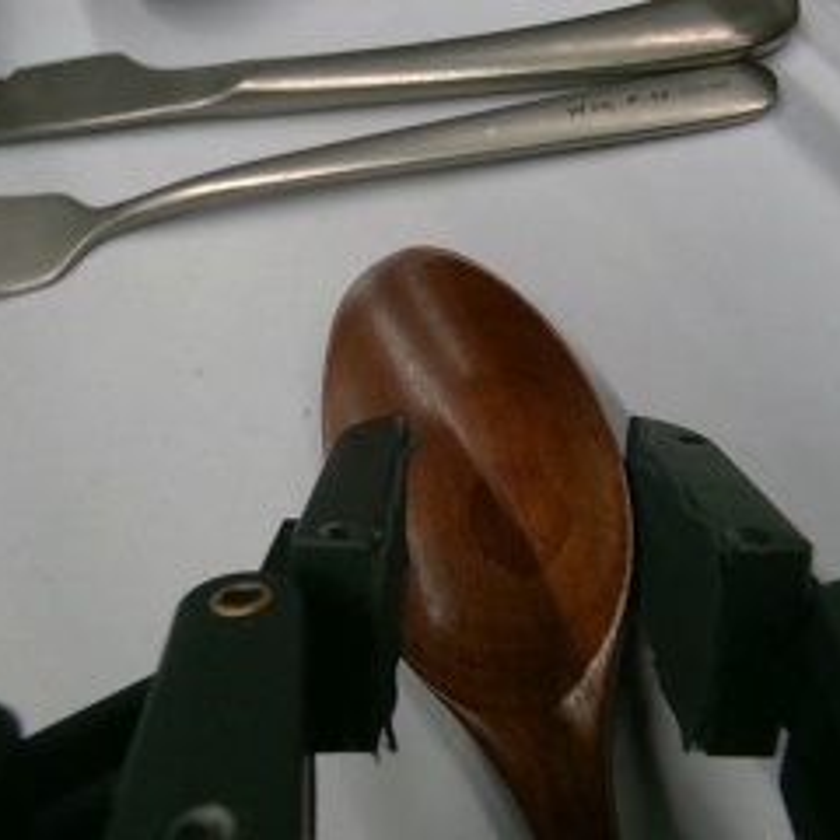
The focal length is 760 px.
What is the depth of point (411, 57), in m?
0.149
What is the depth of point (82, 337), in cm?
14.0
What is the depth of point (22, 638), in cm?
11.8
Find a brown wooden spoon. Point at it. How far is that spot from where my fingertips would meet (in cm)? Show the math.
Where the fingertips would meet: pixel (500, 464), depth: about 11.2 cm
Brown wooden spoon: pixel (488, 404), depth: about 9.2 cm
Ahead = object depth - fingertip depth = 9.2 - 11.2 = -2.0 cm
Right of the fingertips: about -0.3 cm
Down from the fingertips: about -0.8 cm
Distance = sqrt(ahead^2 + right^2 + down^2) = sqrt((-2.0)^2 + (-0.3)^2 + (-0.8)^2) = 2.2 cm
